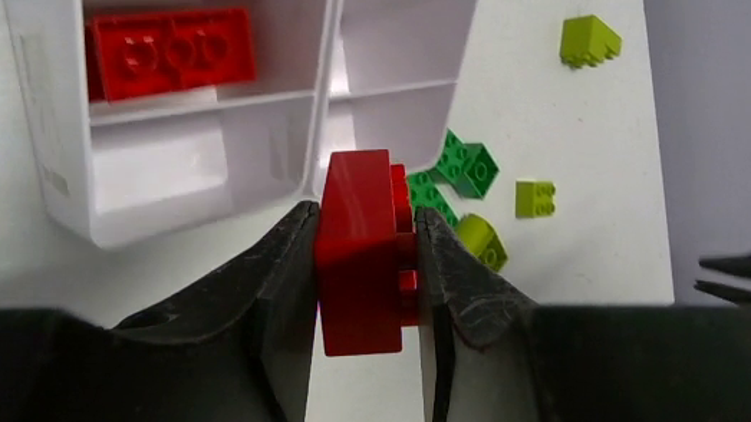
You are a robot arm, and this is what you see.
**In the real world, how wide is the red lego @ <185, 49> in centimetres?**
3.0 cm

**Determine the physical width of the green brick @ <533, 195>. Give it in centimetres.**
3.4 cm

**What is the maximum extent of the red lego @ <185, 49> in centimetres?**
6.5 cm

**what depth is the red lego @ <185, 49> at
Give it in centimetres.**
22.8 cm

